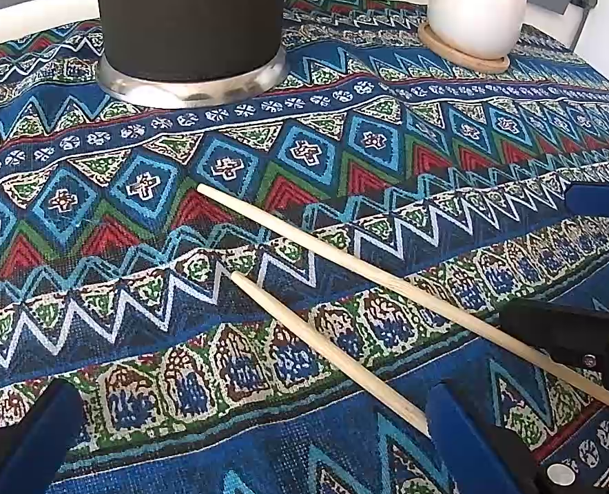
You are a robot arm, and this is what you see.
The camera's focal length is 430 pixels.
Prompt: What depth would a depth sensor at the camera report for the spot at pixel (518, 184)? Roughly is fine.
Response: The depth is 205 millimetres.

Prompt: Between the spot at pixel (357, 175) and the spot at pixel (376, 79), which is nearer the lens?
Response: It looks like the spot at pixel (357, 175) is nearer.

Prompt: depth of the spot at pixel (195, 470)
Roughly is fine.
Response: I'd estimate 101 millimetres.

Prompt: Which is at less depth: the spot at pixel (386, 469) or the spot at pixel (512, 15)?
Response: It's the spot at pixel (386, 469).

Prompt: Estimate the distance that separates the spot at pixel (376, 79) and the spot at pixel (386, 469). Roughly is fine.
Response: Around 213 millimetres.

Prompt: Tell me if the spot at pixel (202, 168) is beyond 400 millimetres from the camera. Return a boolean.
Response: False

